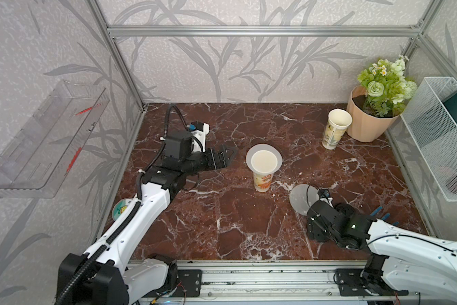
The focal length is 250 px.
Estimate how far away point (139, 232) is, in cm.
48.1
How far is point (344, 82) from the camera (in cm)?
118.8
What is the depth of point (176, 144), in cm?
60.2
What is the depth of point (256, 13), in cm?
93.7
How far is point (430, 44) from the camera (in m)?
0.916
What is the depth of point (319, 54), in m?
1.070
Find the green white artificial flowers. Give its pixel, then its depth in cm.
(388, 88), 87.9 cm
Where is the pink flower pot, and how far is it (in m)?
(362, 125), 0.993 m
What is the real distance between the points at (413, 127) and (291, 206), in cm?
51.0
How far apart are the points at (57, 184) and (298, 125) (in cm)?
89.3
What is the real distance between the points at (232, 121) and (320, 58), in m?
0.479
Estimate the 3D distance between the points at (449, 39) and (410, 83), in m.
0.189
